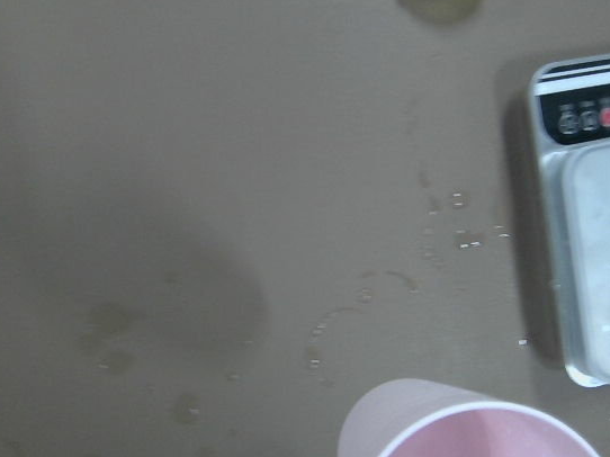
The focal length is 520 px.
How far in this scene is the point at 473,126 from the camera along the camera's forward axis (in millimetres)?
330

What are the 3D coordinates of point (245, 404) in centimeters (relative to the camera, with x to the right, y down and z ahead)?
(-3.4, 10.3, 30.4)

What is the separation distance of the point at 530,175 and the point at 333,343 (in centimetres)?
16.5

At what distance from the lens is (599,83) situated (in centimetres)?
32.4

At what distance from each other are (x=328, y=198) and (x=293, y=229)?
0.028m

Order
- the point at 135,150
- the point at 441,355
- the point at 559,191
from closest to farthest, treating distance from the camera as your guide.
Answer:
the point at 135,150 < the point at 559,191 < the point at 441,355

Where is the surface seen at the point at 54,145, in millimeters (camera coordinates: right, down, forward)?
(-132, -44, 279)

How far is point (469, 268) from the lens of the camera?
33.1 centimetres

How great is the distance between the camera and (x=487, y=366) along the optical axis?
0.336 metres

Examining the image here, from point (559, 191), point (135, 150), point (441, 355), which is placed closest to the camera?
point (135, 150)

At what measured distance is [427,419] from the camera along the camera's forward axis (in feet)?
0.548

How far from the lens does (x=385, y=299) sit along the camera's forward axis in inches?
12.60

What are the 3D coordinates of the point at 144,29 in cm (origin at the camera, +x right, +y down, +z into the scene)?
(-8.7, -10.8, 28.7)

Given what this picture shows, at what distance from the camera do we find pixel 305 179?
0.308 metres

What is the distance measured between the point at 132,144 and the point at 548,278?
0.894 feet

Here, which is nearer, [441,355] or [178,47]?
[178,47]

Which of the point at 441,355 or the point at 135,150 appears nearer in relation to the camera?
the point at 135,150

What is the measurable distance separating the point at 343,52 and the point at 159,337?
0.643 feet

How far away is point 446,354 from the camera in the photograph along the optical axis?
1.081 ft

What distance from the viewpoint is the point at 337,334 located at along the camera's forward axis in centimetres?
31.4

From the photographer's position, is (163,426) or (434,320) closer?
(163,426)

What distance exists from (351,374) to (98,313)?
150 mm

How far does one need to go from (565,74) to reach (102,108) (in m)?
0.271
